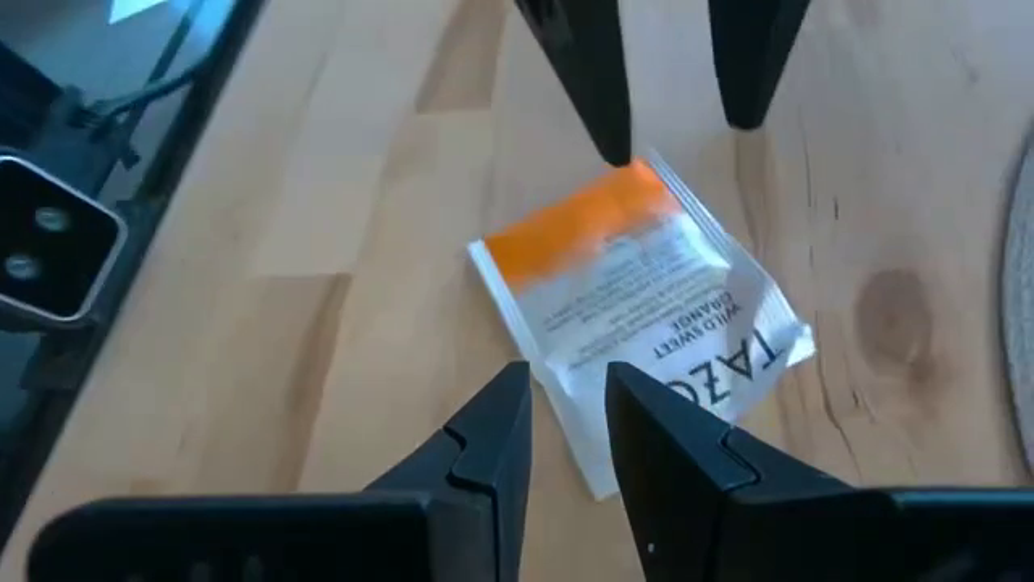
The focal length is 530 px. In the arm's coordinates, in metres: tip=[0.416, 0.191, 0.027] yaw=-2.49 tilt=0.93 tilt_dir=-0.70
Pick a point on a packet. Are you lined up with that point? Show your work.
Packet: pixel (622, 282)
Spot straight below the gripper: (596, 418)
Error right in the image: about 0.010 m
Error up in the image: about 0.038 m
Image right, in the arm's axes = (cos(yaw), sin(yaw)) = (cos(-2.49), sin(-2.49)) = (-0.795, -0.606)
Image up, in the arm's axes = (-sin(yaw), cos(yaw)) = (0.606, -0.795)
Move = error right * image right + error up * image up = 0.010 * (-0.795, -0.606) + 0.038 * (0.606, -0.795) = (0.015, -0.036) m
Goal = tip + move = (0.416, 0.191) + (0.015, -0.036) = (0.431, 0.155) m
Length of the move = sqrt(0.015^2 + (-0.036)^2) = 0.039 m
Lined up (within 0.02 m)? 0.039 >= 0.02, so no
